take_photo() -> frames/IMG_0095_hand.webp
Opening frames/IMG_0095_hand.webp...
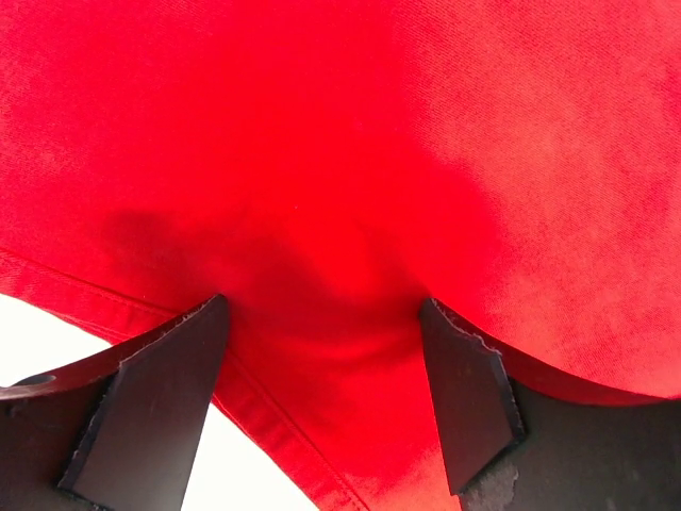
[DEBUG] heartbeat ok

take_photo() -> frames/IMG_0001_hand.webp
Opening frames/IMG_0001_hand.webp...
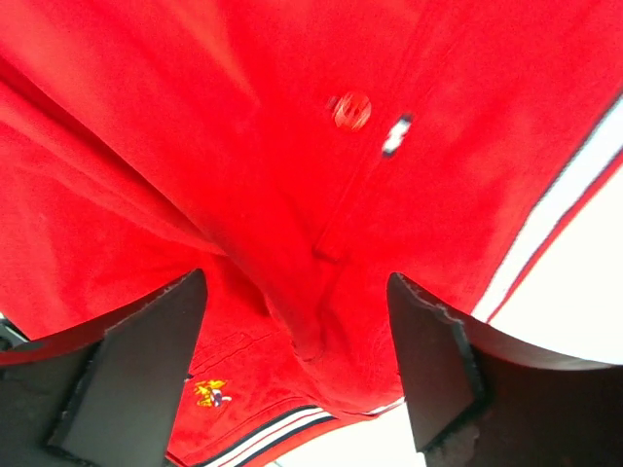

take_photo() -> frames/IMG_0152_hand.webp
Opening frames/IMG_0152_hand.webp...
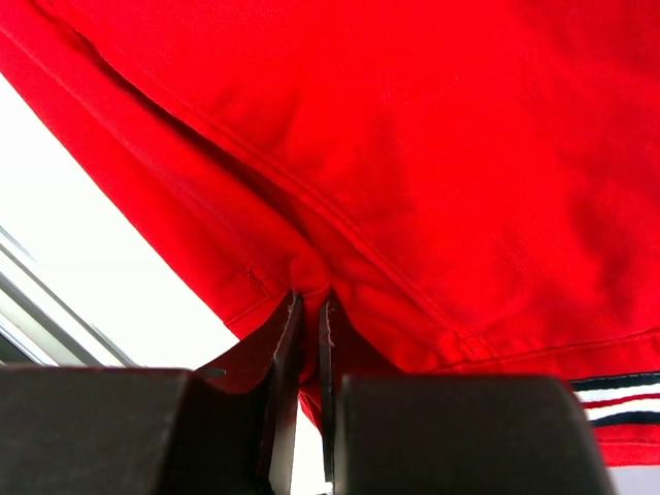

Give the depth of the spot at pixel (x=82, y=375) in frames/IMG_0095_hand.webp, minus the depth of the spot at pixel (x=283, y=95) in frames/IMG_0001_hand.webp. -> -8.2 centimeters
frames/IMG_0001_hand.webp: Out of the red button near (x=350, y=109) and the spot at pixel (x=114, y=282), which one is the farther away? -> The spot at pixel (x=114, y=282)
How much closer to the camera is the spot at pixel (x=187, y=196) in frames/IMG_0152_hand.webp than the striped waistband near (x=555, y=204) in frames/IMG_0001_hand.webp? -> 4.9 centimeters
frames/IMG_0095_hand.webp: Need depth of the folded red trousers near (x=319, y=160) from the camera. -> Approximately 13.5 centimeters
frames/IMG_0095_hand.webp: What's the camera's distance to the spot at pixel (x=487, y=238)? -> Approximately 14.6 centimeters
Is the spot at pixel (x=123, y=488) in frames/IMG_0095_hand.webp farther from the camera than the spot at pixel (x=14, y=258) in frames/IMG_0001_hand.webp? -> No
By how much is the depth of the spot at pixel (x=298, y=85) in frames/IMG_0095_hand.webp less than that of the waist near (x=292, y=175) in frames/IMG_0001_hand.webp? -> 4.5 centimeters
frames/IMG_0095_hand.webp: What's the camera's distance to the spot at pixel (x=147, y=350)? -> Approximately 9.2 centimeters
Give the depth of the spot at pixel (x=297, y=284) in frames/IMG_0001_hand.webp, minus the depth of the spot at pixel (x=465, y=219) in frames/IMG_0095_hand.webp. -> 4.6 centimeters
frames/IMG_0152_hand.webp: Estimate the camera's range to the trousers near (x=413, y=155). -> Approximately 12.0 centimeters
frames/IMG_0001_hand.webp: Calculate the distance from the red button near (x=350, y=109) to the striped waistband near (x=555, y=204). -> Approximately 11.1 centimeters
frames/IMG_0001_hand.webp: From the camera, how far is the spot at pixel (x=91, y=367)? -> Approximately 7.1 centimeters
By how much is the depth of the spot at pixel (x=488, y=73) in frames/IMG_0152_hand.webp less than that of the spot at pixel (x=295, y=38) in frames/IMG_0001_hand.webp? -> 3.9 centimeters
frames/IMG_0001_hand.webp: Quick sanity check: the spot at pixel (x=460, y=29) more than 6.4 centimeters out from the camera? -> Yes
